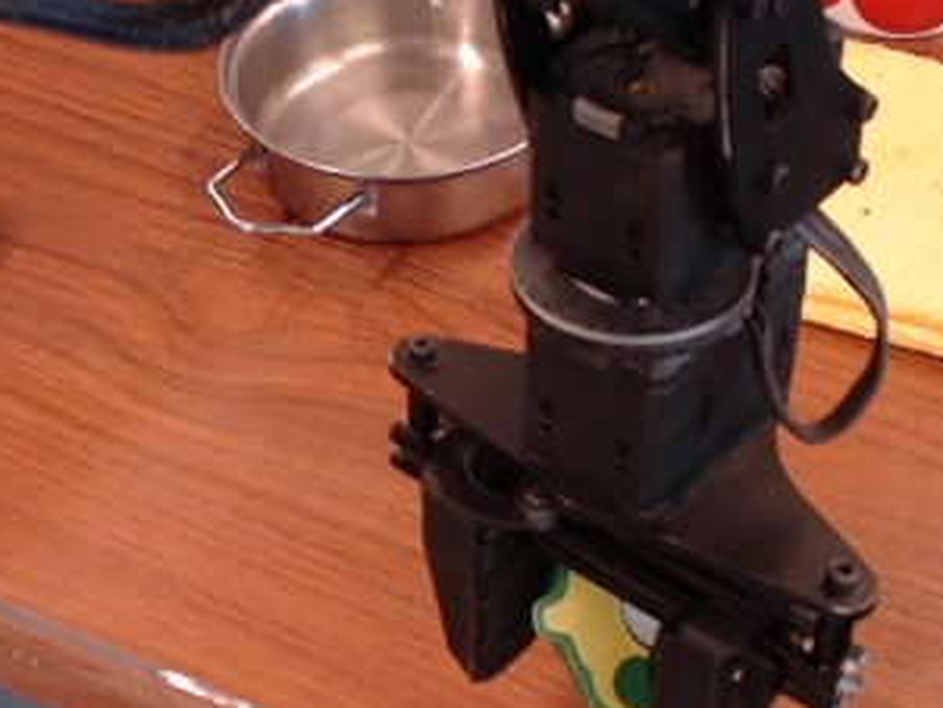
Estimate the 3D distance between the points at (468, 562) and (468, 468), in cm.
1.8
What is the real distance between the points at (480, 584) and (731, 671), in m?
0.060
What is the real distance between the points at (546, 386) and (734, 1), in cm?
8.9
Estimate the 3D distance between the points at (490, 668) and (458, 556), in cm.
3.5
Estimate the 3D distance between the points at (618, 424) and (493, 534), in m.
0.051
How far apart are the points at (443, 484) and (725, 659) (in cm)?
6.4
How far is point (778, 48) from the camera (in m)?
0.269
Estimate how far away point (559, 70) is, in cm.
28.9
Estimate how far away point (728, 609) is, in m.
0.328
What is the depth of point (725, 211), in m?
0.292
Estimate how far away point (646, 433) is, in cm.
31.1
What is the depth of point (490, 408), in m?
0.348
